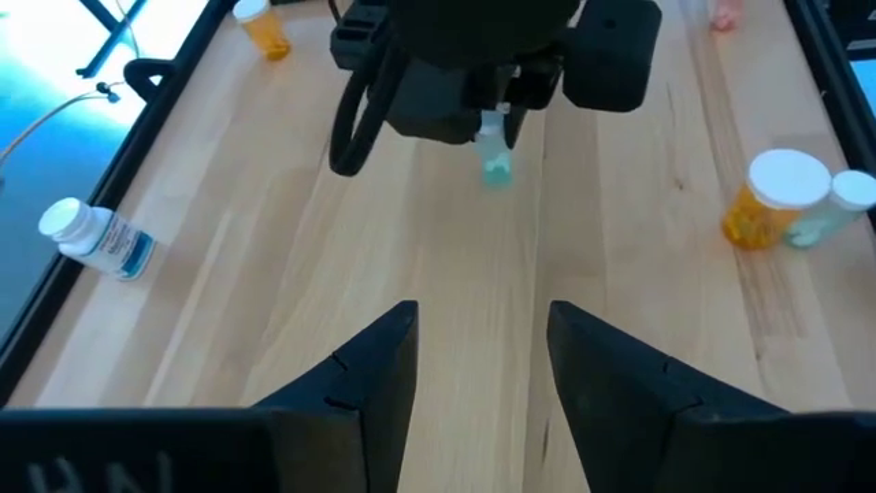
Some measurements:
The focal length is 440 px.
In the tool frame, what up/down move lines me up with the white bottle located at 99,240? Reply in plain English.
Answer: You'd move 0.07m down.
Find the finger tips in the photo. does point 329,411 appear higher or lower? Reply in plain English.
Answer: In the photo, point 329,411 appears lower than the finger tips.
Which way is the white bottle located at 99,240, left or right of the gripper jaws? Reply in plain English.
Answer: From what I can see, left.
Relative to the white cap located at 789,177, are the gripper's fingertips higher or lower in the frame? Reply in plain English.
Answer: In the frame, the gripper's fingertips appear lower than the white cap located at 789,177.
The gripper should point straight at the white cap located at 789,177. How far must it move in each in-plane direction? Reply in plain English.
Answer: Shift 0.22m to the right and 0.00m up.
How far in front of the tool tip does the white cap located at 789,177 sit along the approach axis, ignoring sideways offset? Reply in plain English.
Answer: I'd say 0.19m.
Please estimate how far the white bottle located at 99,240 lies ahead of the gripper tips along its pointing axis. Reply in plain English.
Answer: Around 0.28m forward.
